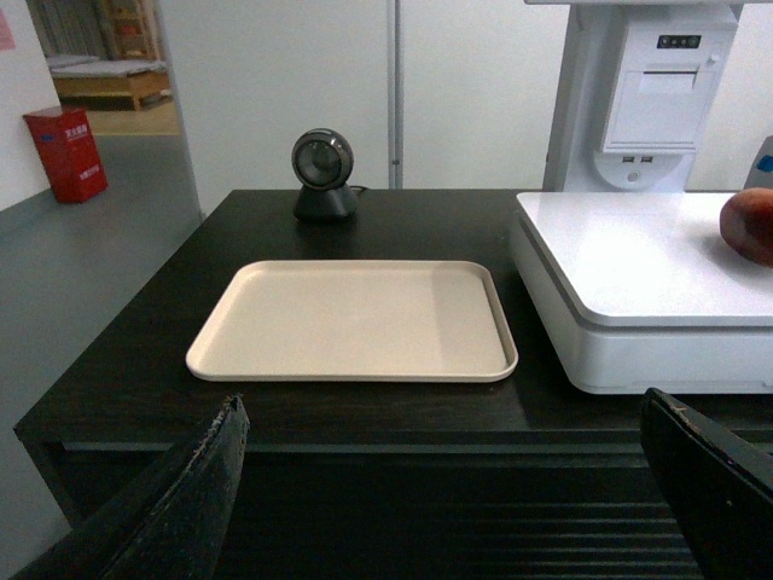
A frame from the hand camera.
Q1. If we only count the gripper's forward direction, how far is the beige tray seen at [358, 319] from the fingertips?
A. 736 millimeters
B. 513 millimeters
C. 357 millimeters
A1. C

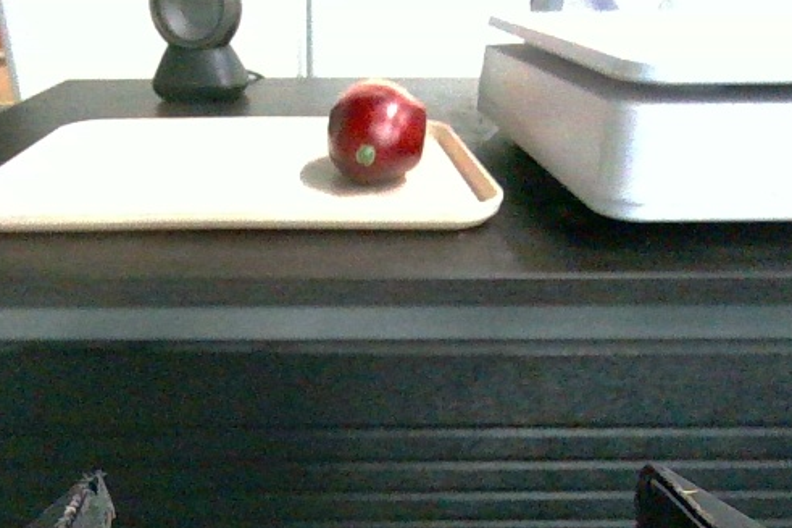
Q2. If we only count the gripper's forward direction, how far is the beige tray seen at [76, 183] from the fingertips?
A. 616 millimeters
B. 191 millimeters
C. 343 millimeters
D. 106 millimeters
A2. C

